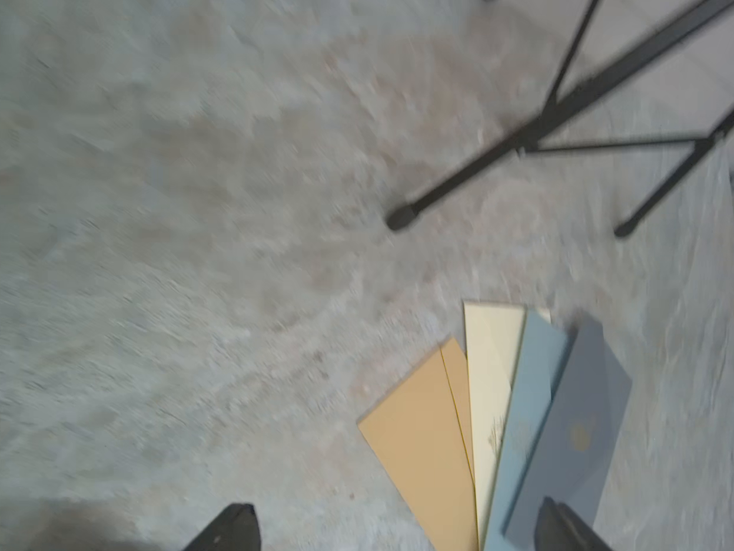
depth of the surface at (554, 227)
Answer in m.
0.401m
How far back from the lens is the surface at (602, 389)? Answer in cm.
38.2cm
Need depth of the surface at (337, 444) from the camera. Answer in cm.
27.0cm
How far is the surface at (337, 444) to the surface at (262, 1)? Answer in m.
0.313m
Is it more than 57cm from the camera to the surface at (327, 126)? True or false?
False
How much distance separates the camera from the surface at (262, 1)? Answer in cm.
31.8cm
